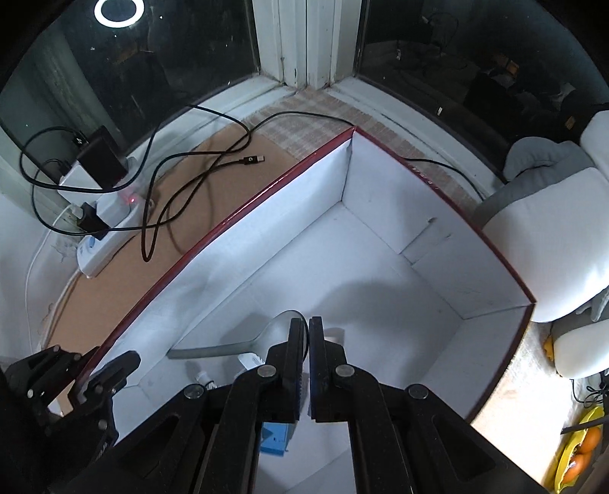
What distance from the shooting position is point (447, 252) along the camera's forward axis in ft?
0.523

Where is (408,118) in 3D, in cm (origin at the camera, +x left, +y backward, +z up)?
(-15.1, -27.2, 21.4)

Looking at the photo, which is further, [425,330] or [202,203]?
[202,203]

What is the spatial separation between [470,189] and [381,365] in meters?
0.255

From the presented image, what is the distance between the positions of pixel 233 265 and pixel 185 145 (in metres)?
0.221

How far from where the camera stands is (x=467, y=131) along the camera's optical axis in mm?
232

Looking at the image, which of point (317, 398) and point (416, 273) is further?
point (416, 273)

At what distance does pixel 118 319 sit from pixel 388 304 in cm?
29.2

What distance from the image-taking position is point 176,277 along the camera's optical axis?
4.72 inches

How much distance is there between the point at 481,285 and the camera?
0.479ft

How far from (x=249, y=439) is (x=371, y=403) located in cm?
3.7

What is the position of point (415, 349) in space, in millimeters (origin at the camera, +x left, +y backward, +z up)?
(-102, -192, -80)

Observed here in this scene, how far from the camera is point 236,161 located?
255 mm

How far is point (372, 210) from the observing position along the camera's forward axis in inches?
8.03

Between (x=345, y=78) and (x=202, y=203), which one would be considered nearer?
(x=202, y=203)

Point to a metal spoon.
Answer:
(239,349)

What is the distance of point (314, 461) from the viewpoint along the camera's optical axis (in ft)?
0.525

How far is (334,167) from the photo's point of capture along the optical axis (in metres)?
0.167
